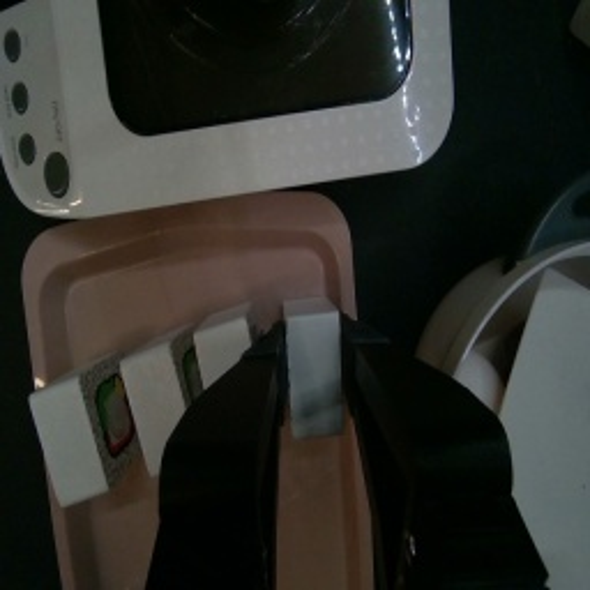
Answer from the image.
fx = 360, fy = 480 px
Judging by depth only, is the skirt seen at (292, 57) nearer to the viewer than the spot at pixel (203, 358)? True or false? Not visible
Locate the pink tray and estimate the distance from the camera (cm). (139, 277), 18.0 cm
